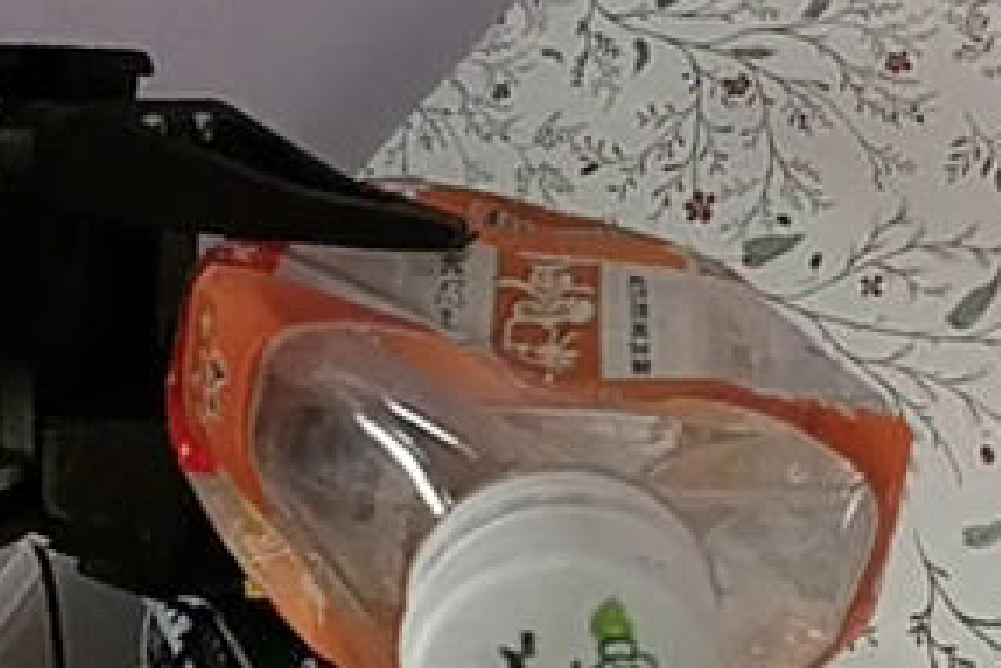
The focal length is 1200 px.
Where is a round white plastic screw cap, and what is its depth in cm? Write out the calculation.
Pixel: (561, 659)
Edges: (400, 655), (726, 655)
Span in the image = 726 − 400 = 326 px
Physical span ≈ 2.7 cm
Distance = focal length × physical span ÷ span in the image = 1200 × 2.7 ÷ 326 = 9.9 cm
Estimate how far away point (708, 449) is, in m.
0.149
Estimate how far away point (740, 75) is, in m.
0.639
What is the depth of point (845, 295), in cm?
55.1
